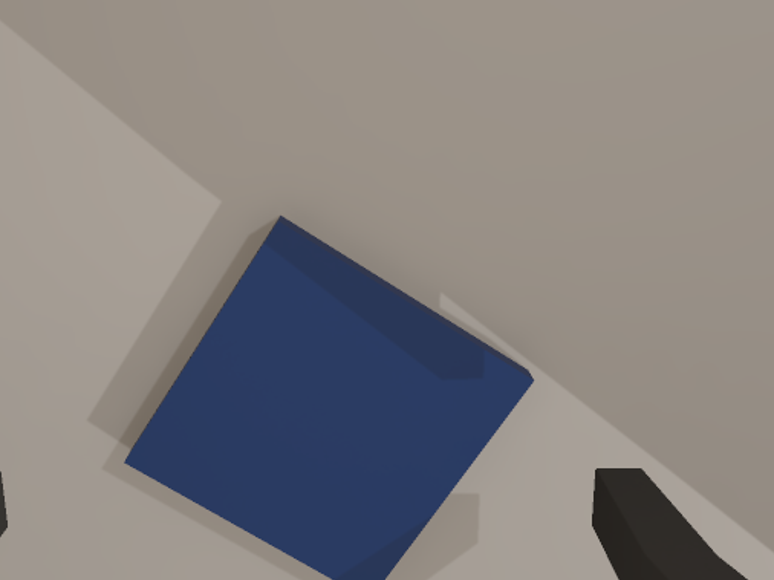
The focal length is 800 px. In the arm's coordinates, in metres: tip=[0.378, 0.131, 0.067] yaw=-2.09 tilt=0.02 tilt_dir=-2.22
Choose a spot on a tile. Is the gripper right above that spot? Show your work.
Tile: pixel (328, 410)
Going straight down, the gripper lands at: (301, 454)
Offset right in the picture ~ 0.004 m
Offset up in the picture ~ 0.008 m
Picture right, in the arm's axes = (cos(yaw), sin(yaw)) = (cos(-2.09), sin(-2.09)) = (-0.496, -0.868)
Picture up, in the arm's axes = (-sin(yaw), cos(yaw)) = (0.868, -0.496)
Move = offset right * picture right + offset up * picture up = 0.004 * (-0.496, -0.868) + 0.008 * (0.868, -0.496) = (0.005, -0.007) m
New position = tip + move = (0.378, 0.131) + (0.005, -0.007) = (0.383, 0.124) m
Length of the move = sqrt(0.005**2 + (-0.007)**2) = 0.009 m
Lined up (within 0.02 m)? 0.009 < 0.02, so yes
